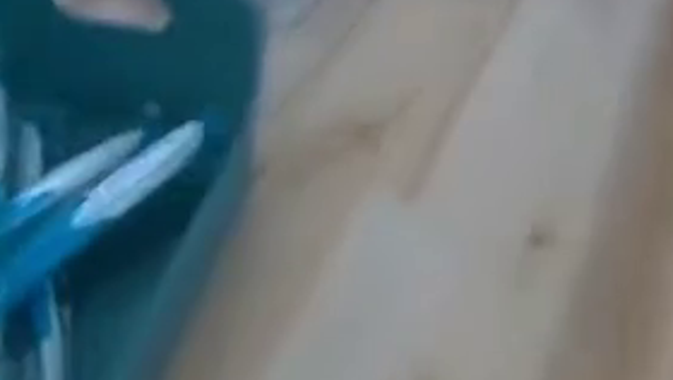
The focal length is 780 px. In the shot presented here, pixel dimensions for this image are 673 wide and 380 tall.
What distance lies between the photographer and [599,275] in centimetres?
29.8

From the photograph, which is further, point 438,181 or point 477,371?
point 438,181

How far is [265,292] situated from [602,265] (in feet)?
0.44

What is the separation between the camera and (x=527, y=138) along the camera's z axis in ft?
1.16

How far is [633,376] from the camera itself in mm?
266

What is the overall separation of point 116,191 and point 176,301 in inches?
2.18

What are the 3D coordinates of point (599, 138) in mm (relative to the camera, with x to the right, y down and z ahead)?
(121, -24, 351)

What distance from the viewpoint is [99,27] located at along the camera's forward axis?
1.075ft

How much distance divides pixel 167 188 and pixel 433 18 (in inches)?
7.03

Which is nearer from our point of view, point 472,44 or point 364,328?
point 364,328

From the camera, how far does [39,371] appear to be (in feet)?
0.90

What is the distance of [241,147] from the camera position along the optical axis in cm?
30.0

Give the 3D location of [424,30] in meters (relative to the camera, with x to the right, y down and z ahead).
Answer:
(0.046, -0.081, 0.410)

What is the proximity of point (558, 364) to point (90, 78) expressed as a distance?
218 millimetres

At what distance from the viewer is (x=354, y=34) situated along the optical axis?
408mm

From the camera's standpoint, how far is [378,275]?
303 millimetres

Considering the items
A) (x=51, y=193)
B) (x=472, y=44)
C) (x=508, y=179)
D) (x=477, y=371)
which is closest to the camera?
(x=477, y=371)

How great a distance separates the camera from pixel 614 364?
269 mm

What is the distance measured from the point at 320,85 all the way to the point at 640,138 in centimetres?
15.2

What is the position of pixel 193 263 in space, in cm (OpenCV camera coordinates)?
(-4.8, 2.6, 27.3)

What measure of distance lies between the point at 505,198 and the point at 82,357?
0.18 meters

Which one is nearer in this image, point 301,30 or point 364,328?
point 364,328

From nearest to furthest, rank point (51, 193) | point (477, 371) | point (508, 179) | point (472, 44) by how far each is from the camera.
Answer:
1. point (477, 371)
2. point (51, 193)
3. point (508, 179)
4. point (472, 44)
